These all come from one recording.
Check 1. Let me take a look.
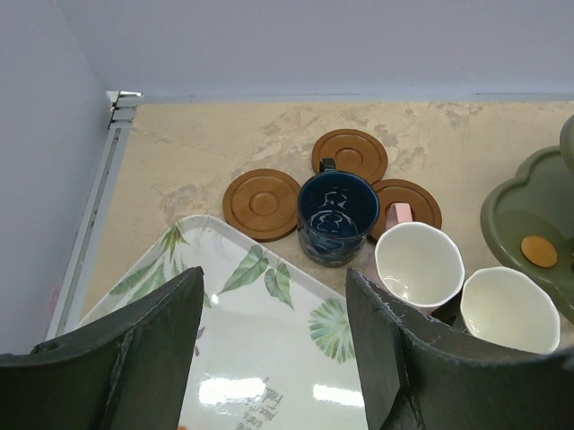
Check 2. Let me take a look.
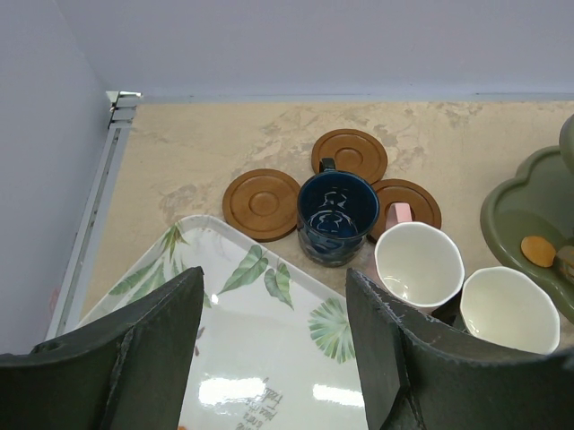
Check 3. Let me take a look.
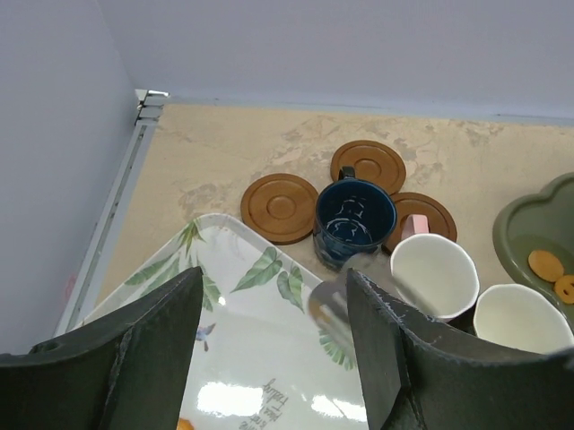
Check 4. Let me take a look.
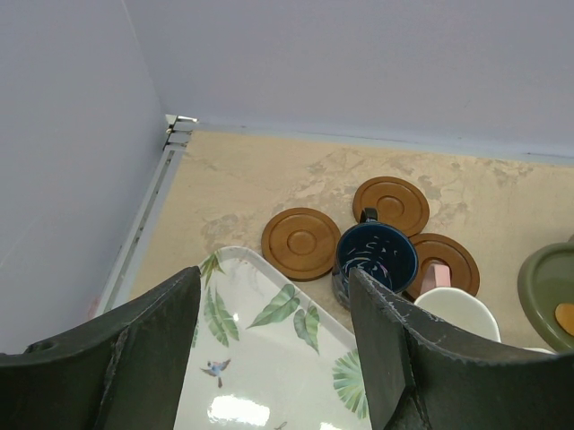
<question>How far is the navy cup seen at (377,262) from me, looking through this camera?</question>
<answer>Roughly 16.9 inches</answer>
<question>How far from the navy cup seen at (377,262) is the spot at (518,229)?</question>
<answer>Roughly 9.3 inches</answer>
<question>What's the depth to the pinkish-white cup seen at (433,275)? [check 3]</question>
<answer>Roughly 13.8 inches</answer>
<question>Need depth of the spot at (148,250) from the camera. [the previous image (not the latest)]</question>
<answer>Roughly 17.6 inches</answer>
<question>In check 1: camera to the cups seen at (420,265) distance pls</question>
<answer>Roughly 13.9 inches</answer>
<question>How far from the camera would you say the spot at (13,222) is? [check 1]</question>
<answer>Roughly 15.1 inches</answer>
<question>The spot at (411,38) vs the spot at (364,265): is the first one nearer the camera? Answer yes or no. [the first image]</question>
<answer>No</answer>
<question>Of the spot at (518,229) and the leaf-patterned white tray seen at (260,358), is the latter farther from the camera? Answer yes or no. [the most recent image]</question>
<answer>No</answer>
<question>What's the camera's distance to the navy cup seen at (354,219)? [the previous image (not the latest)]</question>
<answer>Roughly 17.2 inches</answer>
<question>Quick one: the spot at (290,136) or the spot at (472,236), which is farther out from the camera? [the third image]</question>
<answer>The spot at (290,136)</answer>
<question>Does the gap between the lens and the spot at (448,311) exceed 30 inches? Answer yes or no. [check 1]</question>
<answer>No</answer>
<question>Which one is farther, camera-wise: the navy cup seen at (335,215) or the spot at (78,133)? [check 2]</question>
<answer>The spot at (78,133)</answer>
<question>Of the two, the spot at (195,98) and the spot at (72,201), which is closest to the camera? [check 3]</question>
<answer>The spot at (72,201)</answer>
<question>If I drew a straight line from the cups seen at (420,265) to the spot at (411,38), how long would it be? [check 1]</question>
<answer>Roughly 14.4 inches</answer>
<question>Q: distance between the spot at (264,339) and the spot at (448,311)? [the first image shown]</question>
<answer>Roughly 7.6 inches</answer>
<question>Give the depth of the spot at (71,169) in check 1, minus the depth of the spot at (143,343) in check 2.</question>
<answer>15.8 inches</answer>
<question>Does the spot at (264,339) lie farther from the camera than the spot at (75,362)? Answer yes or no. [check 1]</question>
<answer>Yes</answer>
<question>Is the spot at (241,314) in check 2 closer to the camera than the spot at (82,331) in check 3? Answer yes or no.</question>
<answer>No</answer>
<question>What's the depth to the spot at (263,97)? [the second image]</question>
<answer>Roughly 23.0 inches</answer>
